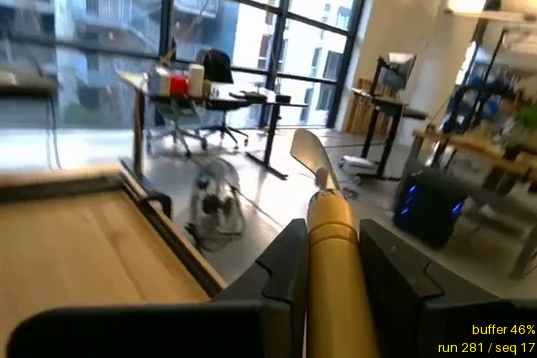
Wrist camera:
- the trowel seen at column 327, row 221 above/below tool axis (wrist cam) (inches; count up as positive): 0.3
